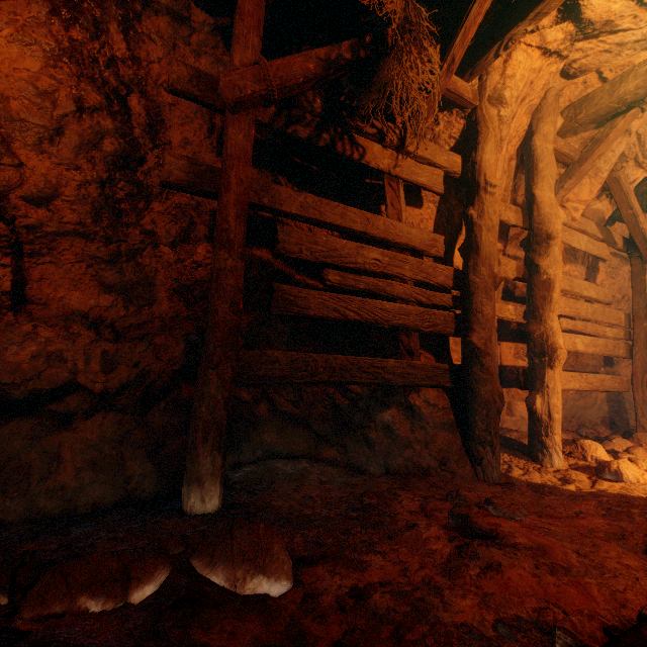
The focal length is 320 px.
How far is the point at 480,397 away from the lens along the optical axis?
10.3 ft

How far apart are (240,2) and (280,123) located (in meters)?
0.81

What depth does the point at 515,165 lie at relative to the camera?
14.2 ft

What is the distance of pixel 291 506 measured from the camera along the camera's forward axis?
7.21 feet

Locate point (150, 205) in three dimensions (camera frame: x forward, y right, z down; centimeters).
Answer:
(257, -138, -94)

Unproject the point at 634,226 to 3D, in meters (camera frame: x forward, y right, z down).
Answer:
(4.82, 4.63, -1.44)

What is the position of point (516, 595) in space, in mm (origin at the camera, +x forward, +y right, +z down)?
(1335, 795, 1124)

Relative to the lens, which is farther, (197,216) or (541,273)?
(541,273)

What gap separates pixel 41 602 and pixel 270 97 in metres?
2.88

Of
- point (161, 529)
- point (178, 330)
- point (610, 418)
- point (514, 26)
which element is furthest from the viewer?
point (610, 418)

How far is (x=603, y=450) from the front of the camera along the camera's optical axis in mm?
3623

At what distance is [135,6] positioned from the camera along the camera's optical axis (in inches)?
104

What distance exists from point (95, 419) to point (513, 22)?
4799mm

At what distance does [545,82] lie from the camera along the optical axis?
152 inches

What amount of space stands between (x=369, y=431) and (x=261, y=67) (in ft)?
10.1

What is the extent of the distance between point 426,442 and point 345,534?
1.42 meters

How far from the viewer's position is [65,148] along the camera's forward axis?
7.54ft

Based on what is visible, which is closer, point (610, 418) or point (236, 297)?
point (236, 297)

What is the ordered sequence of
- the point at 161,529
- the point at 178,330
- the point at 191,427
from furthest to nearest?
the point at 178,330
the point at 191,427
the point at 161,529

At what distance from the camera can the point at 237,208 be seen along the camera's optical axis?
7.38ft

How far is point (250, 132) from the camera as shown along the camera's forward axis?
2.32 meters

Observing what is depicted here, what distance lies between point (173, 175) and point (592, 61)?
15.8 ft
